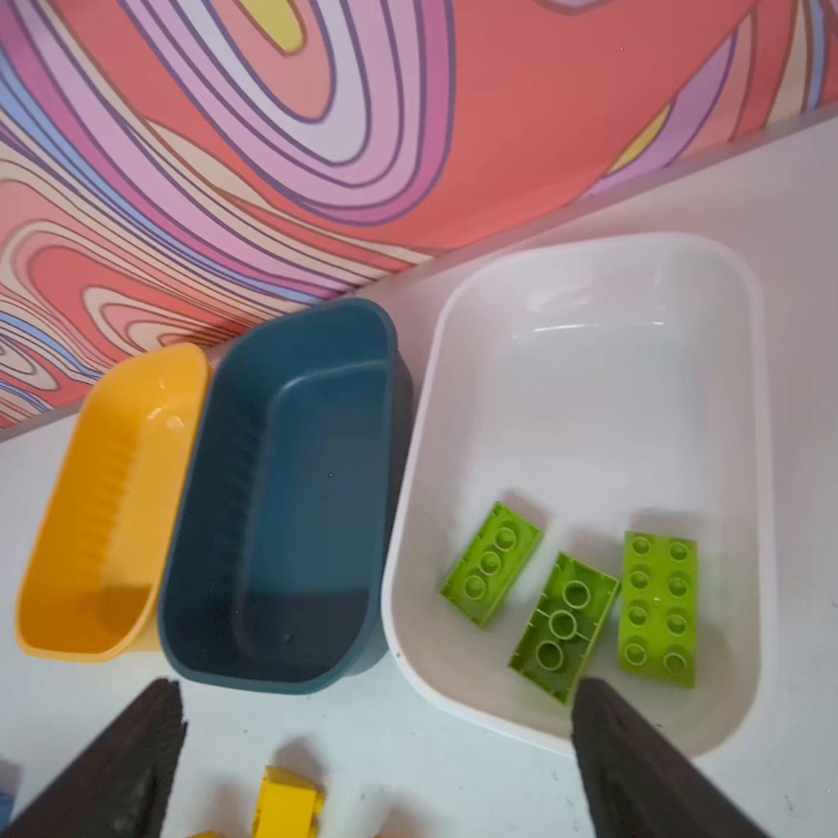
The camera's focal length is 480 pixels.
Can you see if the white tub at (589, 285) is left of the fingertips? No.
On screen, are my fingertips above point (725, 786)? Yes.
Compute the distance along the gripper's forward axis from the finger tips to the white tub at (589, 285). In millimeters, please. 242
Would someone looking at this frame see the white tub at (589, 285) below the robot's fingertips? No.
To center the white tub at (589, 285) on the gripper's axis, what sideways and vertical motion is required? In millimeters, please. right: 140, then up: 28
